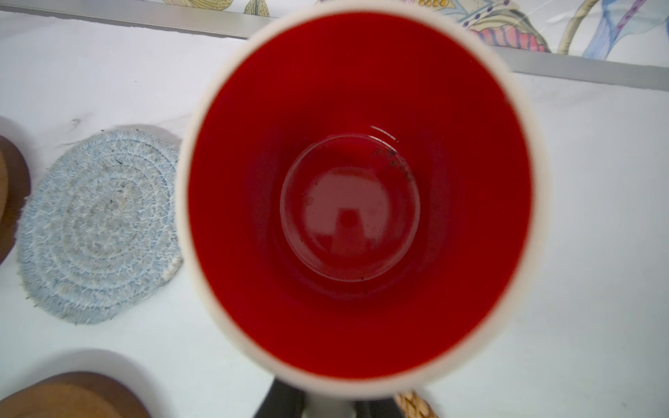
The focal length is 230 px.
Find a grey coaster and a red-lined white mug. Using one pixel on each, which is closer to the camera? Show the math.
Grey coaster: at (96, 234), depth ≈ 13.5 cm
Red-lined white mug: at (347, 318), depth ≈ 7.9 cm
Comparison: 7.9 < 13.5
Answer: red-lined white mug
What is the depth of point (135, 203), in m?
0.14
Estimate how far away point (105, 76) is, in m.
0.17
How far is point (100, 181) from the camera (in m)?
0.14
